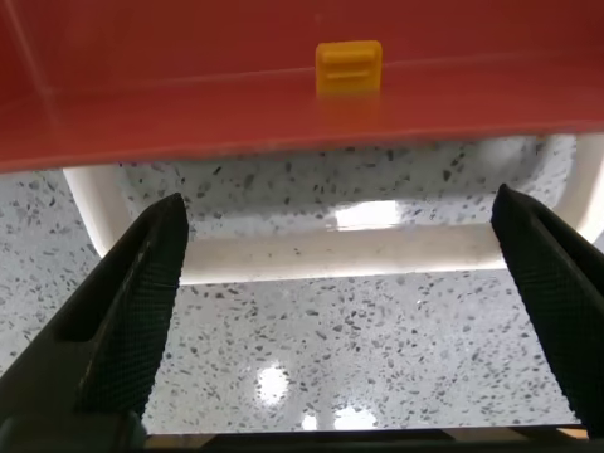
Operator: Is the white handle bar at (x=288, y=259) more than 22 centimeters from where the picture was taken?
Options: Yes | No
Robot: No
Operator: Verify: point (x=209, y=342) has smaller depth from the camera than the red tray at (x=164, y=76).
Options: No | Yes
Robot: No
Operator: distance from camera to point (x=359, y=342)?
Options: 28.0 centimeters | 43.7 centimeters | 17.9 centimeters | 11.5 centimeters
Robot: 17.9 centimeters
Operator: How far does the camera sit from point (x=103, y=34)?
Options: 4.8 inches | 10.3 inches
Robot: 4.8 inches
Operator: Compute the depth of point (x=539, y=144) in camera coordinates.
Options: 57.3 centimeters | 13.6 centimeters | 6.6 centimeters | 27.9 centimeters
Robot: 13.6 centimeters
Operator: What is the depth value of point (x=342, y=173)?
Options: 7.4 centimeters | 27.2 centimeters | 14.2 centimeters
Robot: 14.2 centimeters
